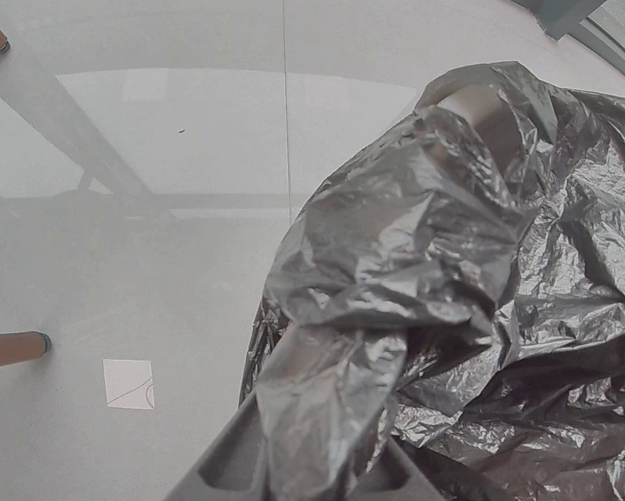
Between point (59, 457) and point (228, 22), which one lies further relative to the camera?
point (228, 22)

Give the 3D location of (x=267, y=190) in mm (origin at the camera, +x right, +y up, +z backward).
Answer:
(-46, 61, -296)

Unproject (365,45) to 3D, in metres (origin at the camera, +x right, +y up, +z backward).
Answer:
(0.077, 0.279, -0.349)

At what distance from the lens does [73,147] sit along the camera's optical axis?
0.250 metres

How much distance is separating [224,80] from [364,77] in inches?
6.95

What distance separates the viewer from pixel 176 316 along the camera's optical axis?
0.867 ft

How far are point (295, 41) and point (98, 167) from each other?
282mm

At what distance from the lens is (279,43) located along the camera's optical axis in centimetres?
31.8

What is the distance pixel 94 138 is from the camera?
25.6 centimetres

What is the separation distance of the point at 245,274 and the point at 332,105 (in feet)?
0.711

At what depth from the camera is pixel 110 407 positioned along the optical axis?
0.239m

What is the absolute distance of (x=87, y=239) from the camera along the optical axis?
0.248 meters

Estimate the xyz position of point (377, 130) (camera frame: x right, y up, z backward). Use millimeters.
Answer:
(80, 143, -336)

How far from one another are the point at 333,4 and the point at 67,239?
46.2 cm

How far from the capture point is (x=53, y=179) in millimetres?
242

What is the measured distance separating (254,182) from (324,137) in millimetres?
96

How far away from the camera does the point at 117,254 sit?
0.838ft

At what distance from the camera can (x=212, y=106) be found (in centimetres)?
29.0

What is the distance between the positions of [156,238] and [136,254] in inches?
1.00
